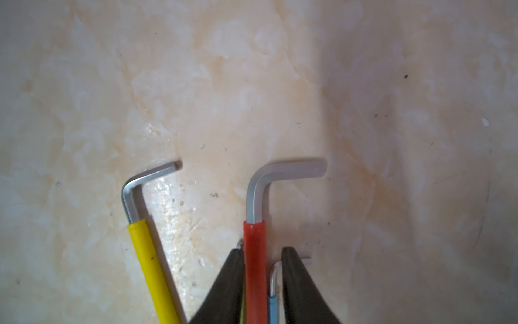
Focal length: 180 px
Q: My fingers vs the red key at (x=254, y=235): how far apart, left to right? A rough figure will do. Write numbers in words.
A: left: four millimetres
